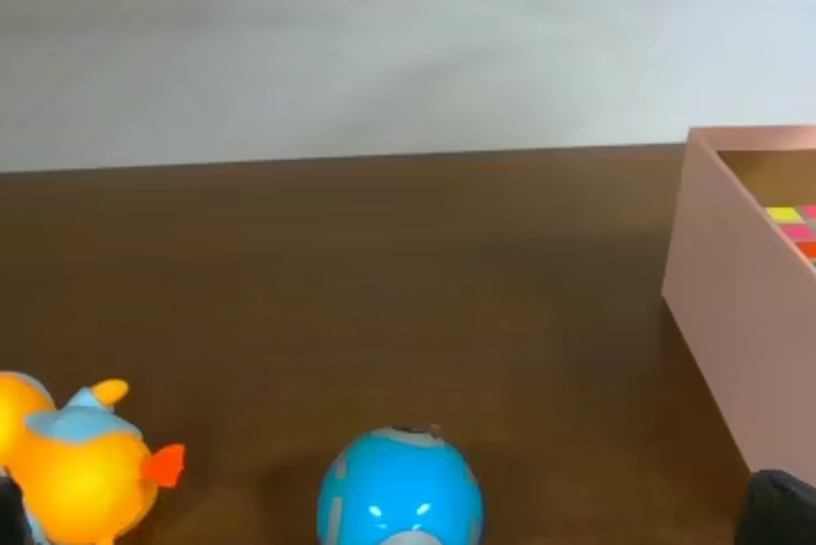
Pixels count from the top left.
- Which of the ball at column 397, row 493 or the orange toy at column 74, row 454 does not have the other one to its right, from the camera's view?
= the ball
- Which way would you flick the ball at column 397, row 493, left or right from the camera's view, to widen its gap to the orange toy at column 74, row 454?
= right
